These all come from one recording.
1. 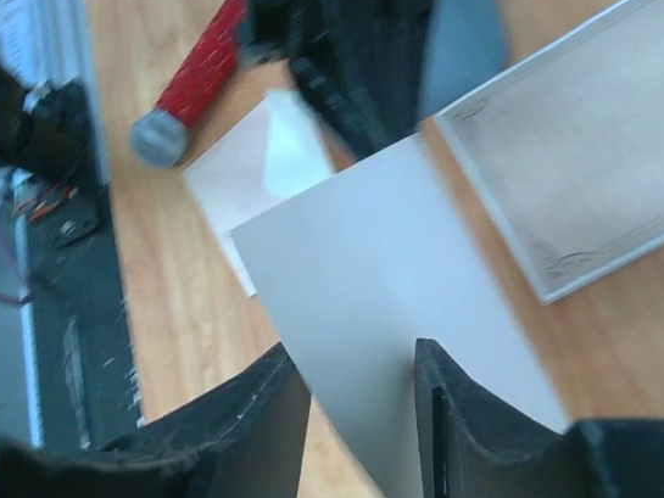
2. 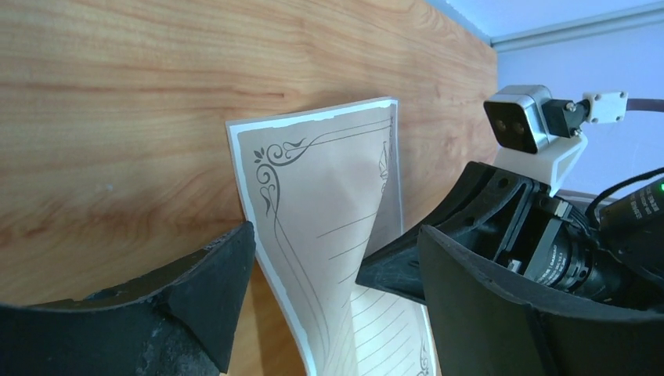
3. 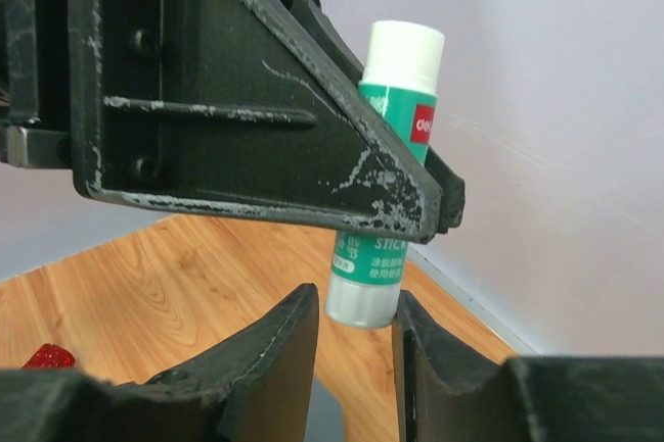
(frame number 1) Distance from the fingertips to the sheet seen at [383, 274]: 1 inch.
